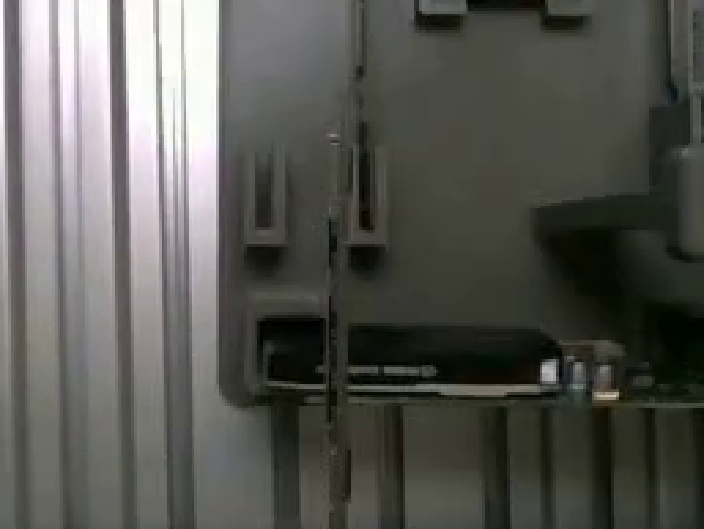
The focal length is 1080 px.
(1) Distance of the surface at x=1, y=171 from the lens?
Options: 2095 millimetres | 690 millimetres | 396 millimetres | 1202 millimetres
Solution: 396 millimetres
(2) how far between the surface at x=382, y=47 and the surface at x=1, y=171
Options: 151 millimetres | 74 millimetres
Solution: 151 millimetres
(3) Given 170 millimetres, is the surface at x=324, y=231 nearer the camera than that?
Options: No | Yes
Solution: No
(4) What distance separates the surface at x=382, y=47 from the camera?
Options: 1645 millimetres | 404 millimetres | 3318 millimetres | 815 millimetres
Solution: 404 millimetres
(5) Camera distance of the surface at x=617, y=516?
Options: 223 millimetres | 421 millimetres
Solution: 421 millimetres
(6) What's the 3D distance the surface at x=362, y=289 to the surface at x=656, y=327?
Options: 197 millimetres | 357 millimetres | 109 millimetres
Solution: 109 millimetres
